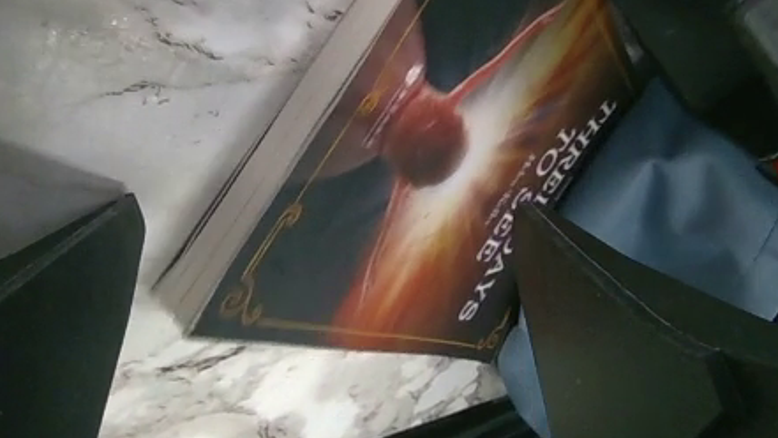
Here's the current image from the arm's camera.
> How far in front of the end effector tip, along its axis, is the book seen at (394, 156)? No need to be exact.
Estimated 4 centimeters.
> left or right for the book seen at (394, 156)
It's right for the book seen at (394, 156).
